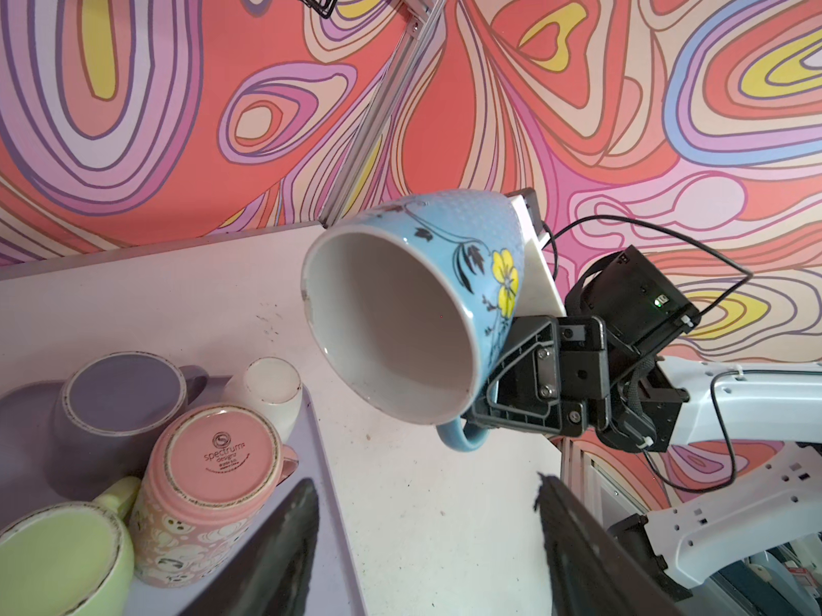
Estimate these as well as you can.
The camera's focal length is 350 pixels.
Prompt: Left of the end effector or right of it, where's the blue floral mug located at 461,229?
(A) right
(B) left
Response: A

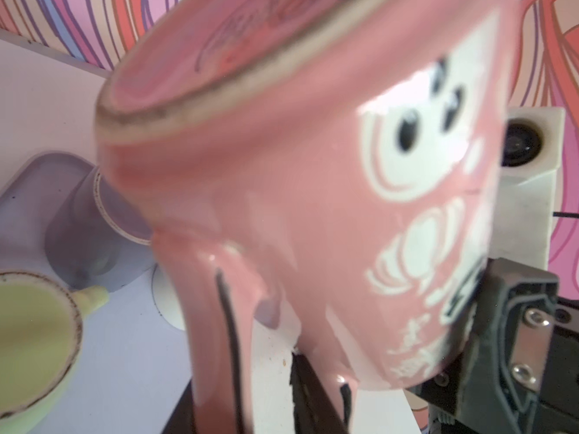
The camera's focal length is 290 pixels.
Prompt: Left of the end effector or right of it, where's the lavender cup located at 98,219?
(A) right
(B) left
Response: B

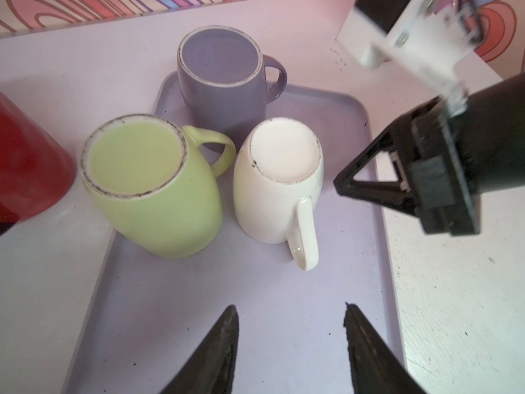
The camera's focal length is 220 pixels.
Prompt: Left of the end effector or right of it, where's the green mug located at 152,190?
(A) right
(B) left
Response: B

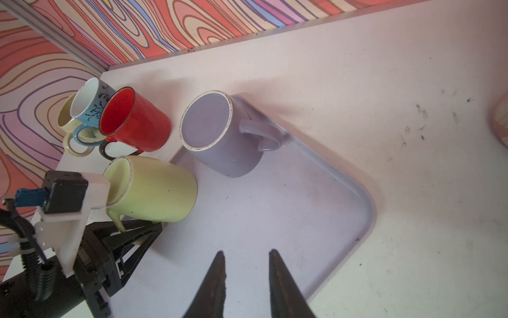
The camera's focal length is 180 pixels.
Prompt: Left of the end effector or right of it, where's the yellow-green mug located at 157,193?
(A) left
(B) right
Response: A

